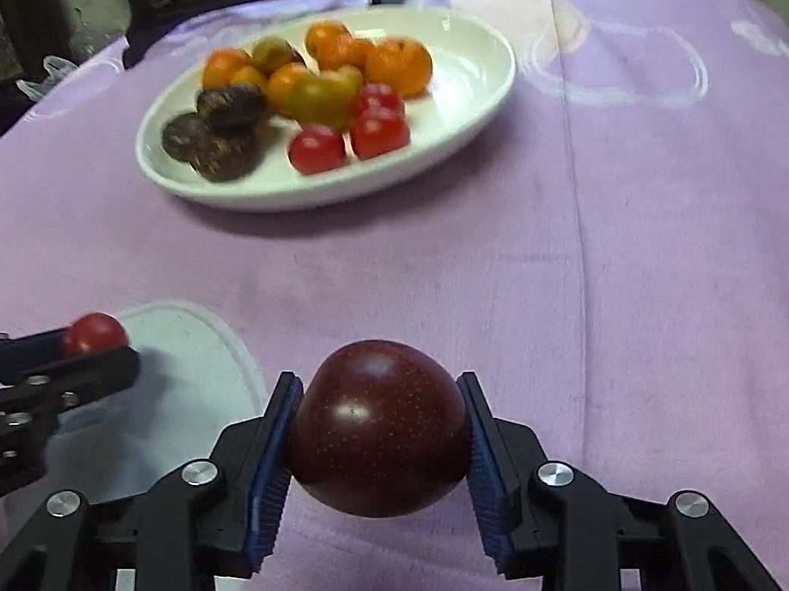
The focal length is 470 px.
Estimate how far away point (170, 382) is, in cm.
19.2
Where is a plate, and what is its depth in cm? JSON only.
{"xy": [472, 58], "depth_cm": 30.4}
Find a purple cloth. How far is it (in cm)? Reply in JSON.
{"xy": [680, 264], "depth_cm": 18.0}
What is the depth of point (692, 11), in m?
0.33
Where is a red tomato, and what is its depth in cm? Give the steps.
Pixel: (320, 151)
Edge pixels: (289, 155), (344, 141)
Size in the image = sqrt((344 - 289)**2 + (155 - 141)**2) = 57 px
Real size ~ 3.0 cm
Depth = focal length * real size / size in the image = 470 * 3.0 / 57 = 24.7 cm
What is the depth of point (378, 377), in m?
0.09
